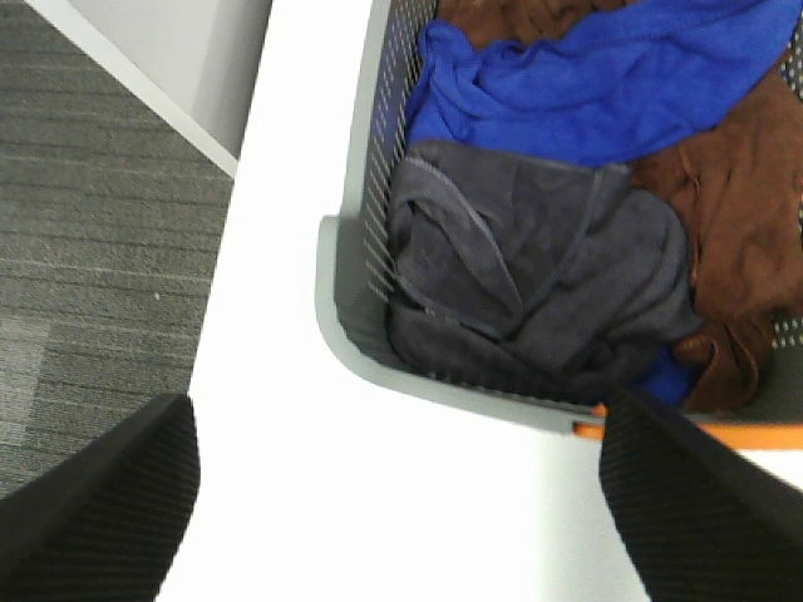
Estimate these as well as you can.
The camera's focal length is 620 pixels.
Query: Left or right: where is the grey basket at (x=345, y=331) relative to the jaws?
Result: left
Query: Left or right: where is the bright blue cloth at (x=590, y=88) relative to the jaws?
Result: right
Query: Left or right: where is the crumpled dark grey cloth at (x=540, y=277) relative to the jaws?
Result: right
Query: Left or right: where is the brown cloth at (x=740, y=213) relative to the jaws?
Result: right
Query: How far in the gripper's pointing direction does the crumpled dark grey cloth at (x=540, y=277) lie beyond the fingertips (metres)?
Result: 0.274
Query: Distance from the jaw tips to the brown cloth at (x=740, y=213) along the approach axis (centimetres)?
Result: 25.8
